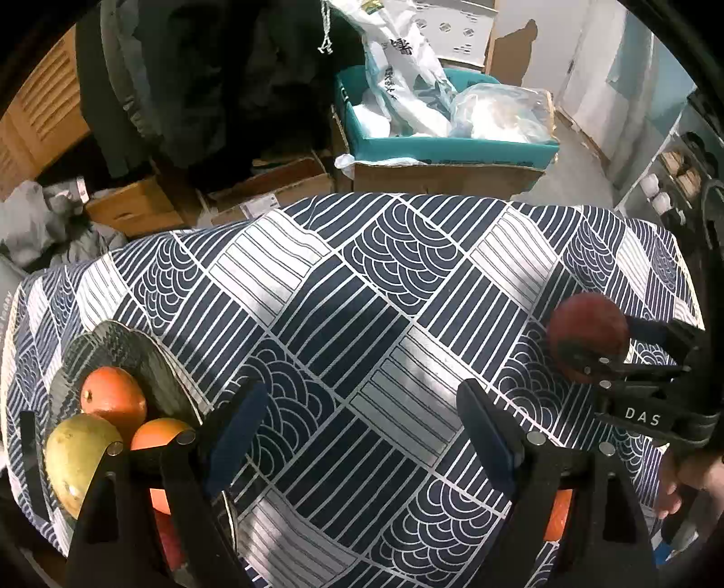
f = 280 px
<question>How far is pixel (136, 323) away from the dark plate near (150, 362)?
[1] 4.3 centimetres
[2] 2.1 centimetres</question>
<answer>1</answer>
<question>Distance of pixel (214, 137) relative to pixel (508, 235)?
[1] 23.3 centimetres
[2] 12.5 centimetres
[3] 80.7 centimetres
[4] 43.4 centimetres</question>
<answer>4</answer>
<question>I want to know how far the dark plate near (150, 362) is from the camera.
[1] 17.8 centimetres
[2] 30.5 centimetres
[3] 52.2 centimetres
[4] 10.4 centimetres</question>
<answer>1</answer>
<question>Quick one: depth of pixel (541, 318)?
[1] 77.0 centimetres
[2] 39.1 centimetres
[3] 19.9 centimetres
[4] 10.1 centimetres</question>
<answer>3</answer>
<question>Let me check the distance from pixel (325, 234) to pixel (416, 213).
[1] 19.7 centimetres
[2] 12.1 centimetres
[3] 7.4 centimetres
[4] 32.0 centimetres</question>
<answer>3</answer>
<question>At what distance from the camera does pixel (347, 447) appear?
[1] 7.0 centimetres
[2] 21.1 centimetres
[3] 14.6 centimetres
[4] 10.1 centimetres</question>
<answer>3</answer>
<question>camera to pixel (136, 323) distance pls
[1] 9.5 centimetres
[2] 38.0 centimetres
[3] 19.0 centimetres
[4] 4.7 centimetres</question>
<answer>3</answer>
